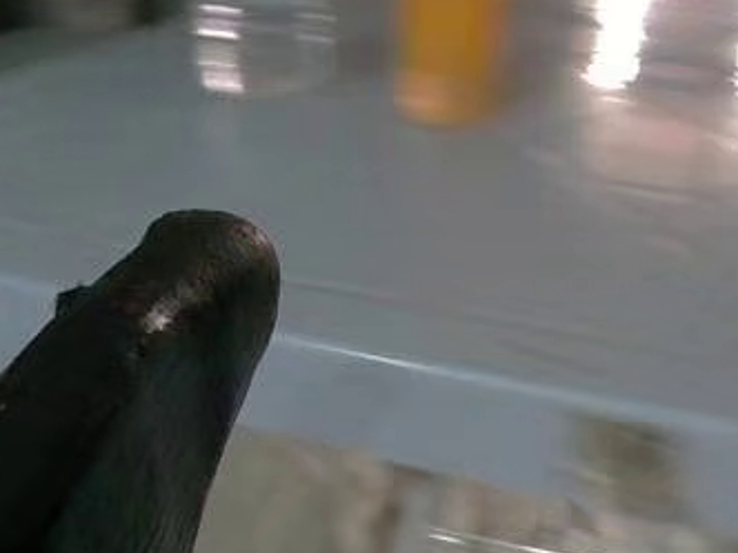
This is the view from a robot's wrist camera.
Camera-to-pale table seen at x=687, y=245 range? ~304 mm
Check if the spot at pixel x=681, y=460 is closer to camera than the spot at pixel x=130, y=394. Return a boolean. False
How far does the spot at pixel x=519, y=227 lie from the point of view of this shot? ~319 mm
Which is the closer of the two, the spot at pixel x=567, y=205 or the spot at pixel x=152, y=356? The spot at pixel x=152, y=356
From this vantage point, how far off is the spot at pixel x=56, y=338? ~74 mm
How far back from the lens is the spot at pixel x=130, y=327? ~74 mm
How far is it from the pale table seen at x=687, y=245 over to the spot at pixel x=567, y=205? ~51 mm
